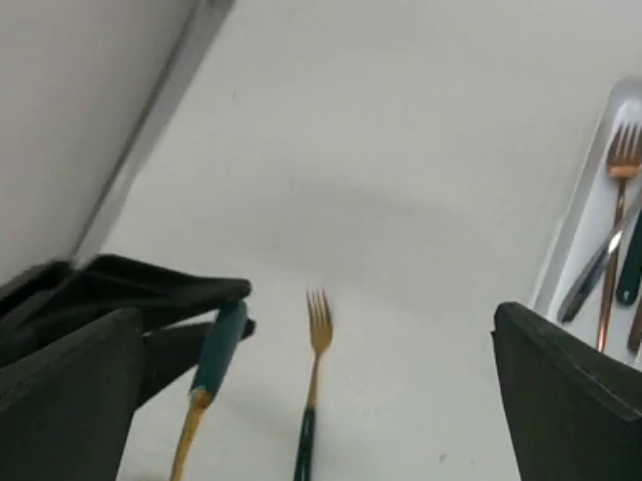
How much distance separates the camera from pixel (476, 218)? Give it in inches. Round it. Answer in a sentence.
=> Pixel (476, 218) lies at roughly 23 inches from the camera.
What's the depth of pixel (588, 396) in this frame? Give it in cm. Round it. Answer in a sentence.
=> The estimated depth of pixel (588, 396) from the camera is 9 centimetres.
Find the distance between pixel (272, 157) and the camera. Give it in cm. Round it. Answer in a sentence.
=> Pixel (272, 157) is at a depth of 74 centimetres.
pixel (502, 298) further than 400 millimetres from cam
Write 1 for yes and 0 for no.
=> 1
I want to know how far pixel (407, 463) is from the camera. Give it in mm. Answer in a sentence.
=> From the lens, pixel (407, 463) is about 530 millimetres away.
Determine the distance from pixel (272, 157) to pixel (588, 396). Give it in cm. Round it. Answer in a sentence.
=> The real-world distance between pixel (272, 157) and pixel (588, 396) is approximately 67 centimetres.
